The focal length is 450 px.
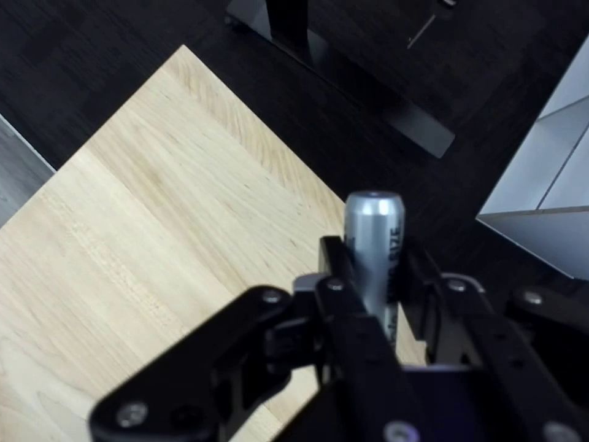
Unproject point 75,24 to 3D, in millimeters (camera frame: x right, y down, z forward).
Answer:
(-584, -524, 1194)

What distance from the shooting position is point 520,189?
1044 millimetres

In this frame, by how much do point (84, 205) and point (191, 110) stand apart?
11.0 cm

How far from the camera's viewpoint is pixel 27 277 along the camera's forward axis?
0.34 m

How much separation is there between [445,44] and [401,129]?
283mm

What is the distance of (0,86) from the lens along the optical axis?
3.928 feet

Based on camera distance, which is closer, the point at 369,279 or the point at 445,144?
the point at 369,279

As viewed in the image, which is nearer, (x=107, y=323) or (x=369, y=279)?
(x=369, y=279)

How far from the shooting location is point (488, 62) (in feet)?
3.98

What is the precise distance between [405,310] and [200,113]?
0.24 m

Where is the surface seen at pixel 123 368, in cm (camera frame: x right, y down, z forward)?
(-13.0, 11.2, 33.9)

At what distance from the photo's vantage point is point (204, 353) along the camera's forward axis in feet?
0.32

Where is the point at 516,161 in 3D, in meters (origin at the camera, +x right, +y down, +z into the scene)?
(0.574, -0.155, 1.172)

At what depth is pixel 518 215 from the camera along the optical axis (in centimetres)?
97.8

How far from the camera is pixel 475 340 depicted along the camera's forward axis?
3.83 inches

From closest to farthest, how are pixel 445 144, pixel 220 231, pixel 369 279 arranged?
pixel 369 279 < pixel 220 231 < pixel 445 144

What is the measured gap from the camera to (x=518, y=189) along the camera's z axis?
1058mm

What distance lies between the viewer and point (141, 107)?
0.34 m

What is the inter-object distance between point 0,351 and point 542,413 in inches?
15.02

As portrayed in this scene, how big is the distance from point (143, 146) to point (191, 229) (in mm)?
73

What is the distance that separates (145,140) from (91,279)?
0.11 metres

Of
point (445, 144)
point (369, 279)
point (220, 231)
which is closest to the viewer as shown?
point (369, 279)
